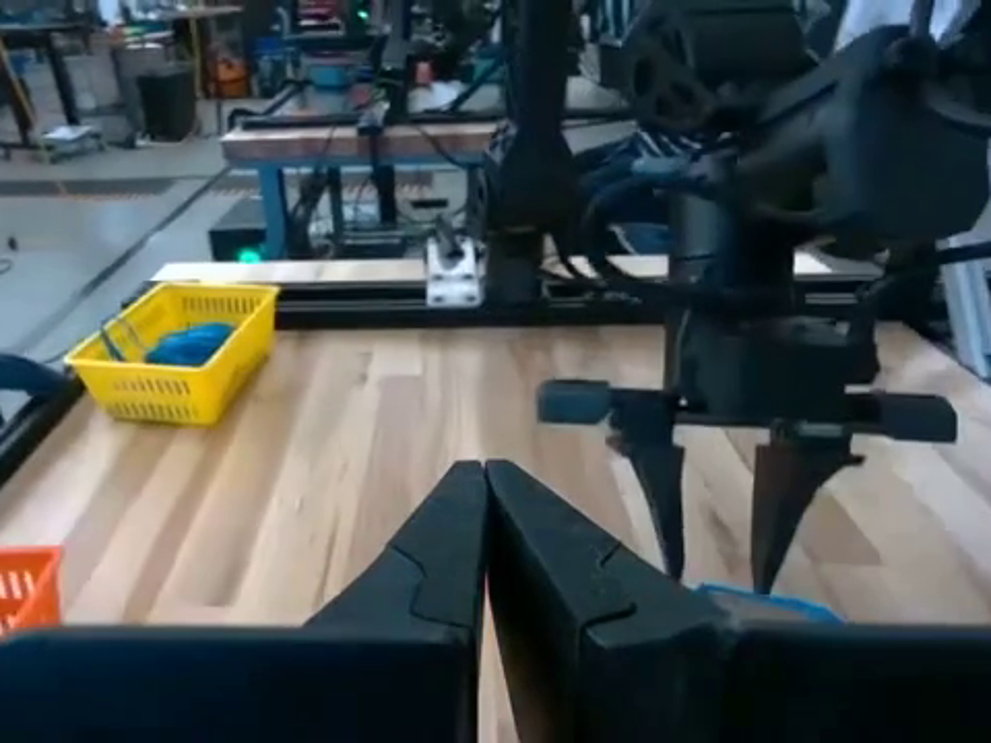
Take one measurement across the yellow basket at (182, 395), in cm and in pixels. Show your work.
Physical size: about 14.6 cm
Edge pixels: (75, 349), (267, 356)
Size in the image = sqrt((267 - 75)^2 + (356 - 349)^2) = 192 px
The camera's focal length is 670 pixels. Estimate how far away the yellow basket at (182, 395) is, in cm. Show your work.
Distance = focal length * physical size / size in the image = 670 * 14.6 / 192 = 50.9 cm
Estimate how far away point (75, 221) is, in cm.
394.1
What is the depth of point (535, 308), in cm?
62.6
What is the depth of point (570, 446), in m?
0.466
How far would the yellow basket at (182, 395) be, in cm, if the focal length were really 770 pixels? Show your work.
Distance = focal length * physical size / size in the image = 770 * 14.6 / 192 = 58.6 cm
